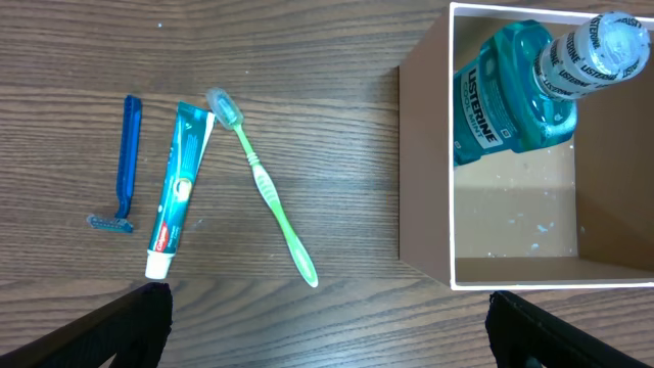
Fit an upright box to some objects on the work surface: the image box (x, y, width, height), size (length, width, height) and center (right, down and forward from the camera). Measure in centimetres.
- green toothbrush: [206, 88, 112, 199], [18.1, 2.0, 2.5], [-5.1, 0.4, 28.2] cm
- blue razor: [87, 95, 55, 138], [11.1, 3.4, 2.6], [-16.9, -1.8, 26.9] cm

